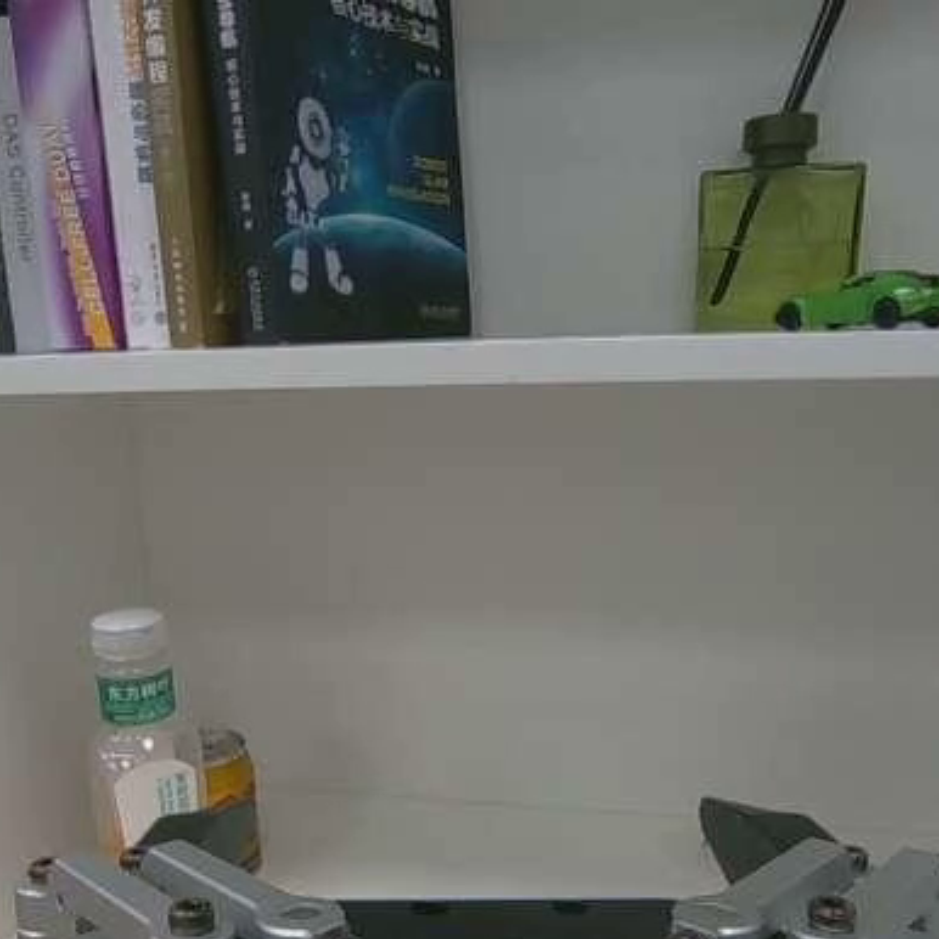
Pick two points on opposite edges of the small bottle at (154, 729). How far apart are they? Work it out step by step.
True size ≈ 5.1 cm
Edges: (98, 733), (193, 727)
Size in pixels = √((193 - 98)² + (733 - 727)²) = 95 px
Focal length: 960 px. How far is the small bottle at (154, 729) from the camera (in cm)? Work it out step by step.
Distance = focal length · true size / size in pixels = 960 · 5.1 / 95 = 51.5 cm
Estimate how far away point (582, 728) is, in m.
0.69
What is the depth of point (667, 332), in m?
0.61
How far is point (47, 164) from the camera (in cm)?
49.1
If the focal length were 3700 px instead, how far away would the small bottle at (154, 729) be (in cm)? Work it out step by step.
Distance = focal length · true size / size in pixels = 3700 · 5.1 / 95 = 198.6 cm
